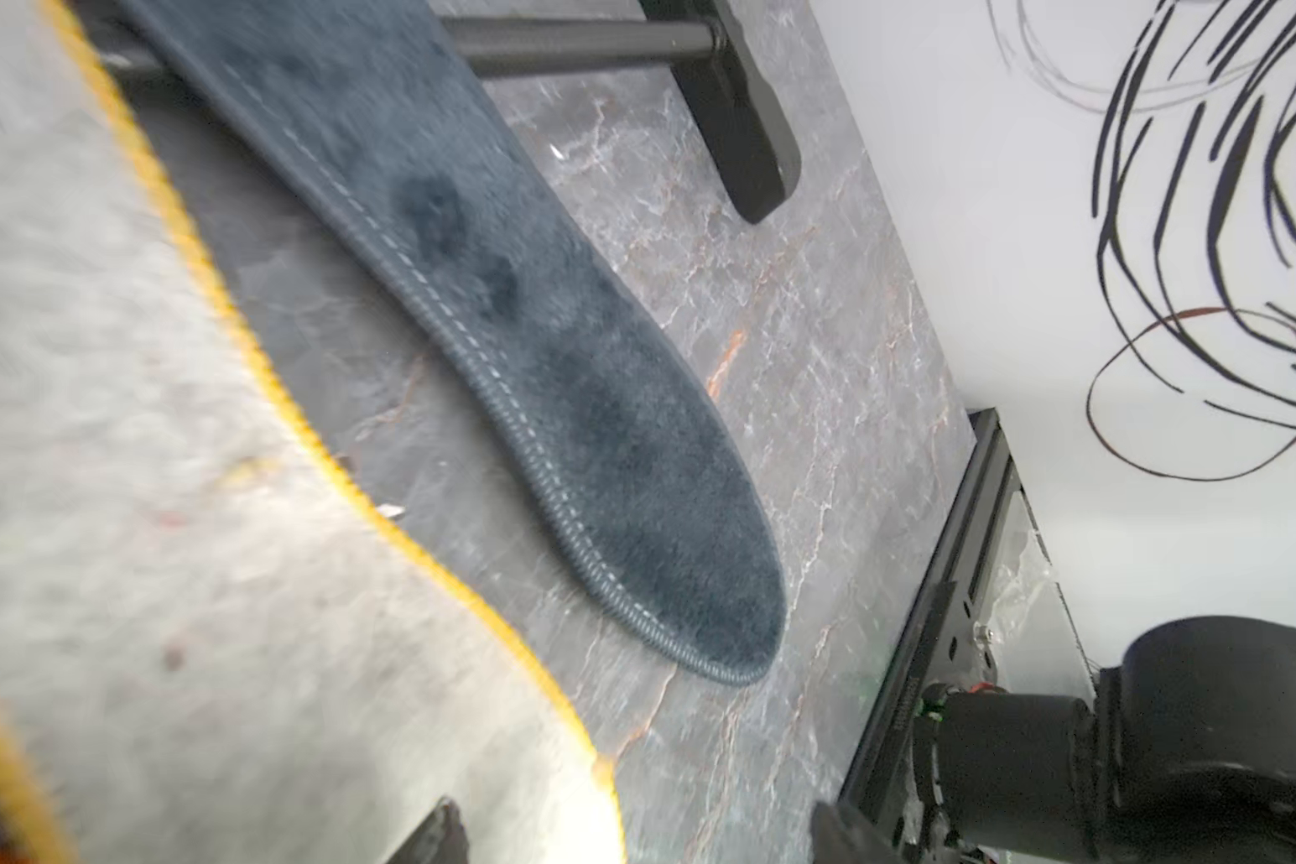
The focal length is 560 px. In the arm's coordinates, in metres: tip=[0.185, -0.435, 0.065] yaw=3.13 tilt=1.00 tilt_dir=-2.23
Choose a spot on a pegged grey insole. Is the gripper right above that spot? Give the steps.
Pegged grey insole: at (344, 85)
Spot straight below the gripper: (515, 794)
Offset right in the picture ≈ -0.055 m
Offset up in the picture ≈ 0.131 m
Picture right, in the arm's axes = (cos(yaw), sin(yaw)) = (cos(3.13), sin(3.13)) = (-1.000, 0.012)
Picture up, in the arm's axes = (-sin(yaw), cos(yaw)) = (-0.012, -1.000)
Move = offset right · picture right + offset up · picture up = -0.055 · (-1.000, 0.012) + 0.131 · (-0.012, -1.000) = (0.053, -0.132) m
New position = tip + move = (0.185, -0.435) + (0.053, -0.132) = (0.238, -0.567) m
Distance to move = √(0.053² + (-0.132)²) = 0.142 m
Lined up (within 0.02 m)? 0.142 ≥ 0.02, so no
